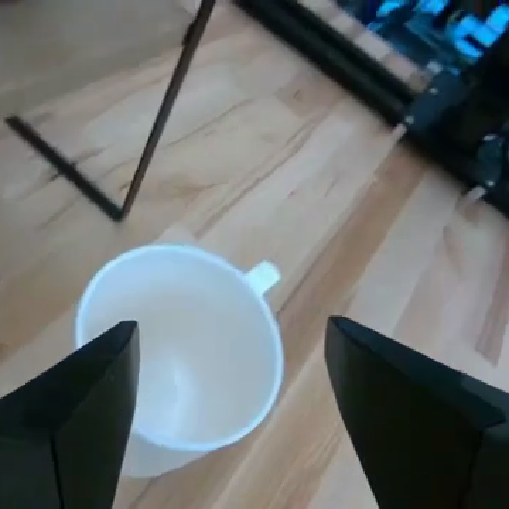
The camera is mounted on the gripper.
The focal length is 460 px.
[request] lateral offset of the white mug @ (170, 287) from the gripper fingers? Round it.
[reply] 0.02 metres left or so.
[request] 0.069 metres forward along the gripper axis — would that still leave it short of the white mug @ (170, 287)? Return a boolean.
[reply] true
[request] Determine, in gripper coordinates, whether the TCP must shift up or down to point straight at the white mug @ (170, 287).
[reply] You'd move down.
